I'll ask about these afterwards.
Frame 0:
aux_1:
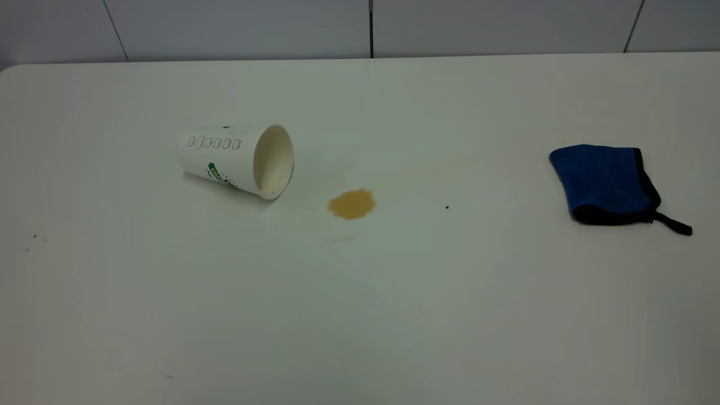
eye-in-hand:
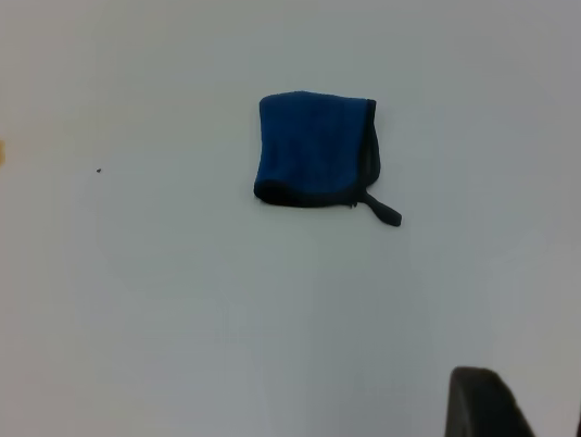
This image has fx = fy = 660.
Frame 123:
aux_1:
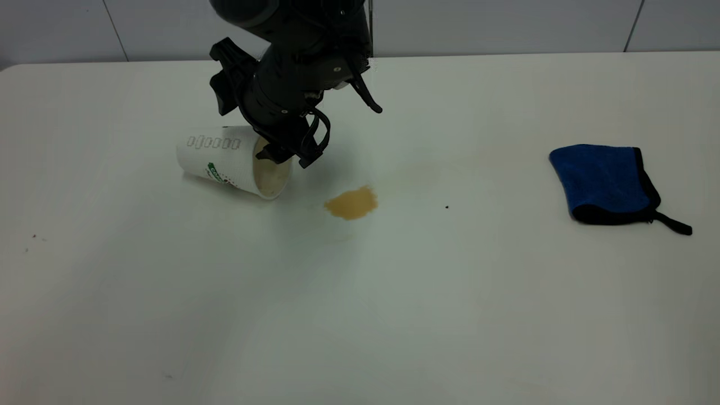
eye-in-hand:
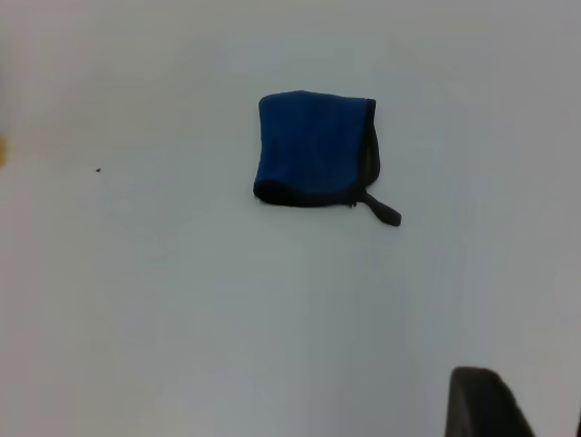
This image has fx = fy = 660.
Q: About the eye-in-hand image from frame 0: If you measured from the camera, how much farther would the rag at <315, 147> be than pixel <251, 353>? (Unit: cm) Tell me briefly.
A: The additional distance from the camera to the rag at <315, 147>, beyond pixel <251, 353>, is 9.3cm.
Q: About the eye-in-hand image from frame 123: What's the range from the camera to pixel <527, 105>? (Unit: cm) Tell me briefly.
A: Pixel <527, 105> is at a depth of 63.5cm.
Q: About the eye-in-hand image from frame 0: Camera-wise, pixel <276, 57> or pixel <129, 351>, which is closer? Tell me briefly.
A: For pixel <276, 57> versus pixel <129, 351>, closer to the camera is pixel <129, 351>.
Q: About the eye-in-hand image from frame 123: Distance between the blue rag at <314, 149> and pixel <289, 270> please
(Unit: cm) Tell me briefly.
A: The distance from the blue rag at <314, 149> to pixel <289, 270> is 11.7cm.
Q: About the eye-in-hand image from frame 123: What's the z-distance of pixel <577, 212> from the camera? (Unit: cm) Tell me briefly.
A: Along the camera's viewing axis, pixel <577, 212> is 57.0cm out.
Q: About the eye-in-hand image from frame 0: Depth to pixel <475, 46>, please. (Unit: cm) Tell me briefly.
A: The z-distance from the camera to pixel <475, 46> is 67.9cm.
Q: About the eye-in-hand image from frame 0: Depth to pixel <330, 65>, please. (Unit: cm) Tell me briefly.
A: Pixel <330, 65> has a depth from the camera of 66.1cm.
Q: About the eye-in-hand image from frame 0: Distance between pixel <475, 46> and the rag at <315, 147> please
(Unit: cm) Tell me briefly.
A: A string stretched from pixel <475, 46> to the rag at <315, 147> would measure 21.8cm.
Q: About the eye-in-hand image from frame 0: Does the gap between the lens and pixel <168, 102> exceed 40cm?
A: Yes
